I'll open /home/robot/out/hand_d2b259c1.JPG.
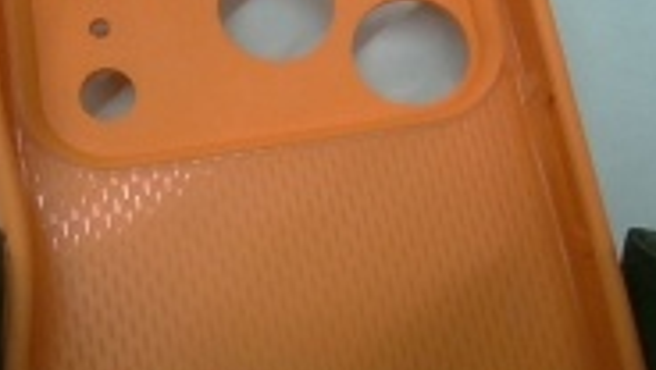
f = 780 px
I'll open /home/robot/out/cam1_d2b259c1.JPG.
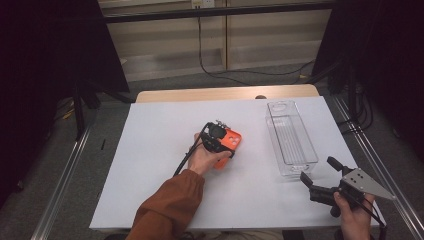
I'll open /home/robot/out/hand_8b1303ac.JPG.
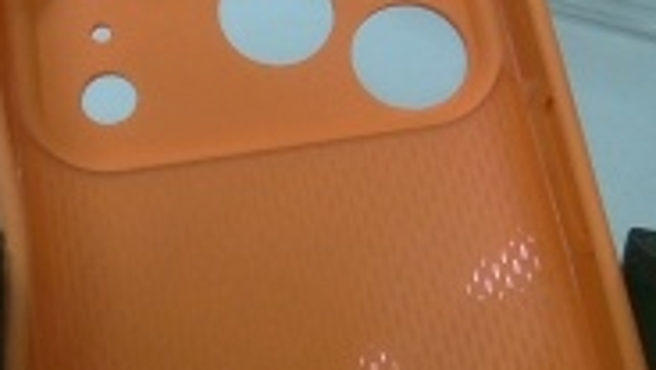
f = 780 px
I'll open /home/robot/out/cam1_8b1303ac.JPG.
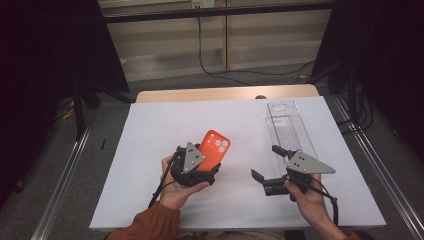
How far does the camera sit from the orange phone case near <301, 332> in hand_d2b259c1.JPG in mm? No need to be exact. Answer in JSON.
{"answer_mm": 90}
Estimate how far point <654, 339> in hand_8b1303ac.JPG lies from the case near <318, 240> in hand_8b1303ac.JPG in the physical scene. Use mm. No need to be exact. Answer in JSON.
{"answer_mm": 38}
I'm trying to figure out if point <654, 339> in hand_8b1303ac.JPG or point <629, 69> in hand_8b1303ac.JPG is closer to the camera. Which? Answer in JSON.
{"answer": "point <654, 339> in hand_8b1303ac.JPG"}
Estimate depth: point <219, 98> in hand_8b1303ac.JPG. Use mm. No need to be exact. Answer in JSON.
{"answer_mm": 99}
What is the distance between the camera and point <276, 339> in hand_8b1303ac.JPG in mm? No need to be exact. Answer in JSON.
{"answer_mm": 90}
